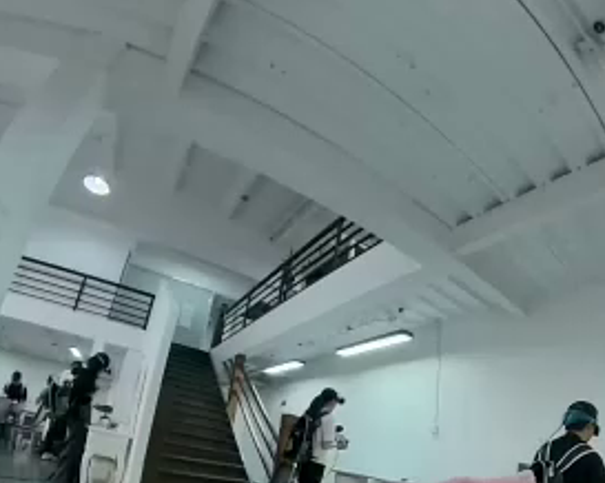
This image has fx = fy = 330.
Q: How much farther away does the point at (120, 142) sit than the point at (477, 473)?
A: About 11.6ft.
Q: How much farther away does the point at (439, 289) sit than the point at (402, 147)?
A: About 3.6ft.
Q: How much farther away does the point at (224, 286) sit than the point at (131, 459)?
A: About 18.4ft.
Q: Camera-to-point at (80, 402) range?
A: About 9.2ft.
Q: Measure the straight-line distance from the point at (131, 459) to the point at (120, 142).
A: About 17.9ft.
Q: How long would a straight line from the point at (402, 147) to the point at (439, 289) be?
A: About 5.4ft.
